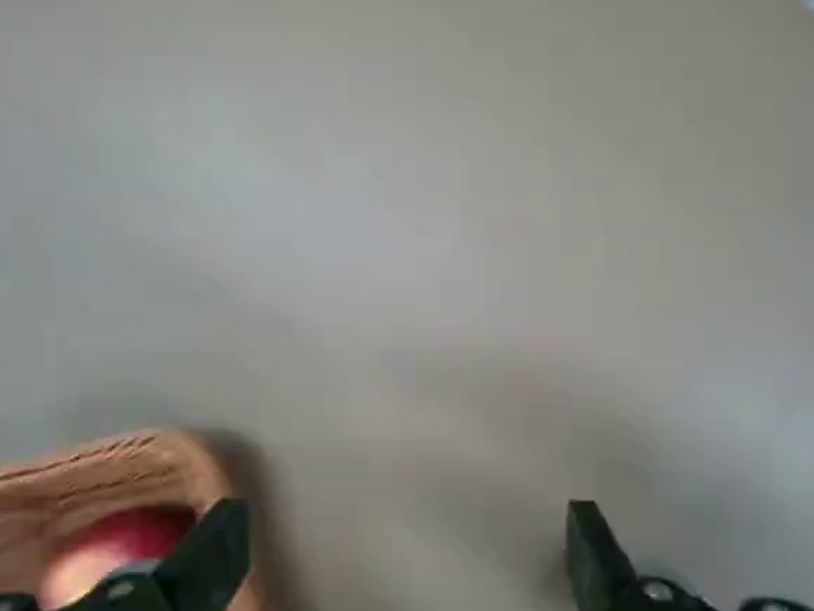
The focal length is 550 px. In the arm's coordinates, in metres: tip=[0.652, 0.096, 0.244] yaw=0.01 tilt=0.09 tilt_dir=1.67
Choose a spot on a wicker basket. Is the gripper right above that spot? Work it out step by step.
Wicker basket: at (39, 499)
Spot straight below the gripper: (436, 388)
Offset right in the picture ≈ -0.283 m
Offset up in the picture ≈ -0.077 m
Picture right, in the arm's axes = (cos(yaw), sin(yaw)) = (cos(0.01), sin(0.01)) = (1.000, 0.010)
Picture up, in the arm's axes = (-sin(yaw), cos(yaw)) = (-0.010, 1.000)
Move = offset right × picture right + offset up × picture up = -0.283 × (1.000, 0.010) + (-0.077) × (-0.010, 1.000) = (-0.282, -0.080) m
Goal = tip + move = (0.652, 0.096) + (-0.282, -0.080) = (0.370, 0.016) m
Distance to move = √((-0.282)² + (-0.080)²) = 0.293 m
Lined up (within 0.02 m)? 0.293 ≥ 0.02, so no
